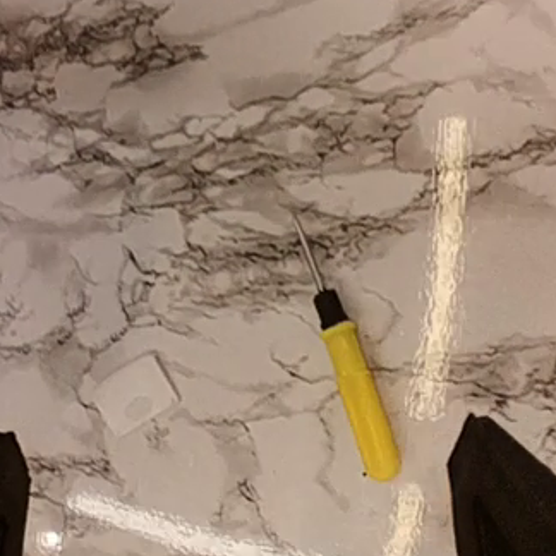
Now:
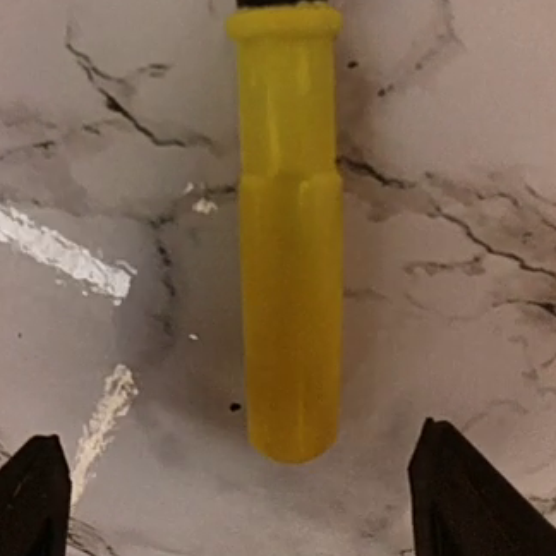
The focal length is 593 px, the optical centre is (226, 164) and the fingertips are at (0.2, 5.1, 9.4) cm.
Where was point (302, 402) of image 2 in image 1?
[378, 449]
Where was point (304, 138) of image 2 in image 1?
[349, 362]
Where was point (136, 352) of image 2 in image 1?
[321, 463]
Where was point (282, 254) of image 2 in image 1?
[354, 399]
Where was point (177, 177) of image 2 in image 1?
[321, 392]
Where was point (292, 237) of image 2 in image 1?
[355, 396]
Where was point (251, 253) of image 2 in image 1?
[346, 403]
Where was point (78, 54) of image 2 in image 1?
[276, 360]
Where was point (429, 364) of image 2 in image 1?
[433, 432]
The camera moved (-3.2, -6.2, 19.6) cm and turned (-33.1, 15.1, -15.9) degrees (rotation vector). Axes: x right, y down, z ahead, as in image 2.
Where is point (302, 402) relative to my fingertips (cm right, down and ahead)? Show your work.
Same point in image 1: (378, 449)
Lens distortion: too large to triangulate
Estimated depth ~ 9.5 cm
Right of the camera ~ 1.3 cm
Down from the camera ~ 4.1 cm
From the fingertips = (right, down, depth) - fingertips = (1.3, 4.1, 9.5) - (0.2, 5.1, 9.4) = (1.1, -1.0, 0.1) cm
Would closing now pinch that exact spot? maybe
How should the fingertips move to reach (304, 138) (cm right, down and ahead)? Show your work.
Same point in image 1: (349, 362)
Lens distortion: too large to triangulate
Estimated depth ~ 8.8 cm
Right of the camera = (x - centre x) * depth / focal length = (304 - 226) * 8.8 / 593 = 1.2 cm
Down from the camera = (y - centre y) * depth / focal length = (138 - 164) * 8.8 / 593 = -0.4 cm
From the fingertips = (right, down, depth) - fingertips = (1.2, -0.4, 8.8) - (0.2, 5.1, 9.4) = (1.0, -5.5, -0.6) cm
Would closing now pinch that exact spot? no
